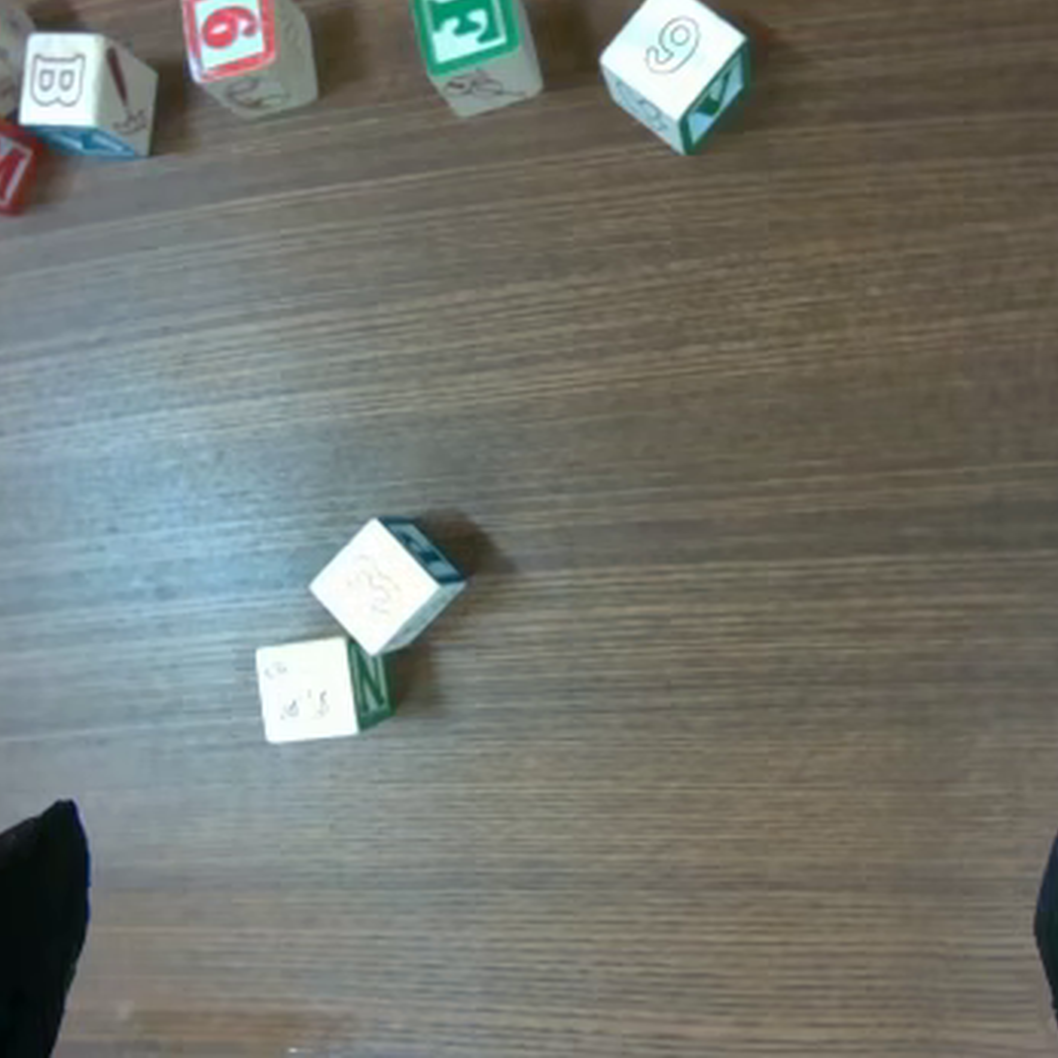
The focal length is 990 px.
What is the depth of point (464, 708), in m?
0.319
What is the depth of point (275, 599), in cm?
33.3
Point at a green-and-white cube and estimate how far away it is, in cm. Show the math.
Position in the image: (468, 10)
Endpoints: (422, 54), (524, 24)
Size in pixels = sqrt((524 - 422)**2 + (54 - 24)**2) = 106 px
Actual size ~ 3.2 cm
Depth = focal length * actual size / size in pixels = 990 * 3.2 / 106 = 29.9 cm
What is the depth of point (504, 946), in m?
0.315
